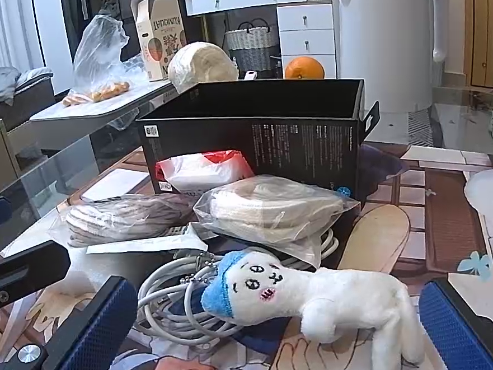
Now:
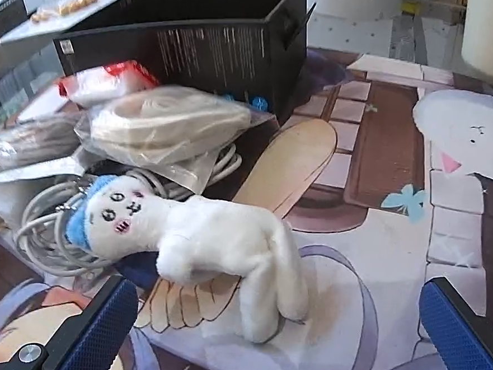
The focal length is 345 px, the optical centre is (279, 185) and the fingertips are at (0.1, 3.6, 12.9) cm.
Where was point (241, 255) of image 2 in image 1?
[379, 310]
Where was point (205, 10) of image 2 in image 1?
[281, 107]
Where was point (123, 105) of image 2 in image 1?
[240, 189]
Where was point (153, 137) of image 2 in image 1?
[281, 218]
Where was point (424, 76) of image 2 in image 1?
[466, 160]
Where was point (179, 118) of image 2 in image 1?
[299, 202]
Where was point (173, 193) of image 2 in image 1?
[293, 268]
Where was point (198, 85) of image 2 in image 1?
[287, 175]
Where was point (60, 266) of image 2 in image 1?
[186, 334]
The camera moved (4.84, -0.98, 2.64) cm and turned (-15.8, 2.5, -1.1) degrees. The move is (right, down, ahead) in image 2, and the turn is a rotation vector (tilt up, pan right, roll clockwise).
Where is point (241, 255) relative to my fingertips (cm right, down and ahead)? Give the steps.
Same point in image 1: (379, 310)
Lens distortion: too large to triangulate
Depth ≈ 11.8 cm
Right of the camera = (x - centre x) · depth / focal length = (241 - 279) · 11.8 / 345 = -1.3 cm
Down from the camera = (y - centre y) · depth / focal length = (255 - 185) · 11.8 / 345 = 2.4 cm
Offset = (right, down, depth) - fingertips = (-1.3, 2.4, 11.8) - (0.1, 3.6, 12.9) = (-1.4, -1.2, -1.1) cm
Between the fingers? maybe
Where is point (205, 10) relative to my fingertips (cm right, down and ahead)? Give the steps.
Same point in image 1: (281, 107)
Lens distortion: too large to triangulate
Depth ≈ 28.6 cm
Right of the camera ≈ -6.8 cm
Down from the camera ≈ -16.2 cm
Offset = (right, down, depth) - fingertips = (-6.8, -16.2, 28.6) - (0.1, 3.6, 12.9) = (-6.9, -19.8, 15.7) cm
Between the fingers? no
